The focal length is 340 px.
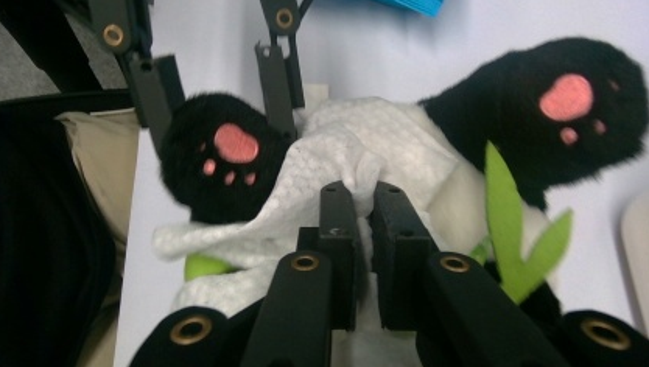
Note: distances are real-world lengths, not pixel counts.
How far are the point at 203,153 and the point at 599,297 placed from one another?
0.245 m

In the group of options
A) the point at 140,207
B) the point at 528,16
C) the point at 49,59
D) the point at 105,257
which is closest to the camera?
the point at 140,207

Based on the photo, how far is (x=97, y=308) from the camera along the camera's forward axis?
0.297 metres

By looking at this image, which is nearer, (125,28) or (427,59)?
(125,28)

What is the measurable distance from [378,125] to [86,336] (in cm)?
33.1

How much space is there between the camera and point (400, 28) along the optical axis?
10.32 inches

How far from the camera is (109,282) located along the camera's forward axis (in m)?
0.307

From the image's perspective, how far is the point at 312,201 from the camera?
86 millimetres

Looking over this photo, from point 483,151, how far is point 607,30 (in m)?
0.262

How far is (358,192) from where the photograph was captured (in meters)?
0.086

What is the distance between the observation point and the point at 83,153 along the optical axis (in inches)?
12.63

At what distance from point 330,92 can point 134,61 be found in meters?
0.156

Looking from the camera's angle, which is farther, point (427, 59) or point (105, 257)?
point (105, 257)

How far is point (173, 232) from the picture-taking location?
106mm

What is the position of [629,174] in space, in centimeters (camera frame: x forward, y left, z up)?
(23.4, -21.3, 0.6)

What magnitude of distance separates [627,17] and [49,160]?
1.690 ft

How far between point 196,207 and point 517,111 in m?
0.105

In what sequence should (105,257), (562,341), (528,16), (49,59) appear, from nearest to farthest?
1. (562,341)
2. (528,16)
3. (105,257)
4. (49,59)

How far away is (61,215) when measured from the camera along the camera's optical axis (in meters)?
0.289

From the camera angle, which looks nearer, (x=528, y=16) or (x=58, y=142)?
(x=528, y=16)

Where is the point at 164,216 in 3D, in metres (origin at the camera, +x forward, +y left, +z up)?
(0.206, 0.098, -0.020)

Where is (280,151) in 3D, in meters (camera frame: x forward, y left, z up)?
(0.110, 0.014, 0.010)

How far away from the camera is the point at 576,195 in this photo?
0.228 m
